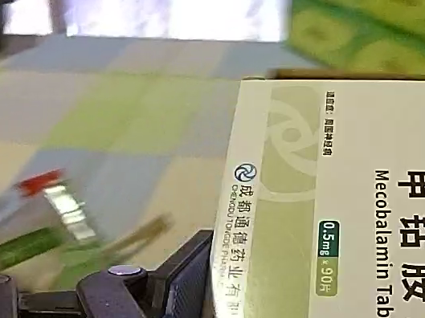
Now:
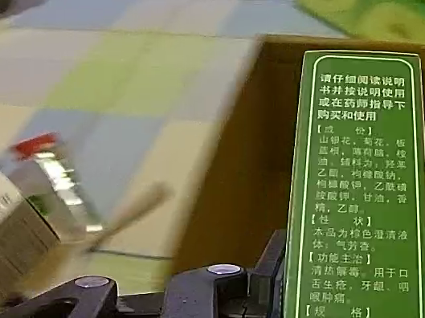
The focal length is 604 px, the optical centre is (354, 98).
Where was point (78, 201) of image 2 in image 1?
[90, 234]
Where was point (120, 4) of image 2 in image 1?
[113, 46]
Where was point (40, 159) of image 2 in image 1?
[48, 194]
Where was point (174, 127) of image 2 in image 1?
[179, 163]
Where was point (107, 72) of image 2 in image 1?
[107, 112]
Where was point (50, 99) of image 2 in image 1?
[51, 138]
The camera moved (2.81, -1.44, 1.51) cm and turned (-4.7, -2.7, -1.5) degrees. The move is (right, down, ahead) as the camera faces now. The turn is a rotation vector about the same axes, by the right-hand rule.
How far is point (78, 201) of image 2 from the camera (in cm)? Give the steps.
In image 1: (90, 234)
Lens distortion: too large to triangulate
Estimated depth ≈ 42.8 cm
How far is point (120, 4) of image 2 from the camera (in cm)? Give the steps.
In image 1: (113, 46)
Lens distortion: too large to triangulate
Estimated depth ≈ 76.5 cm
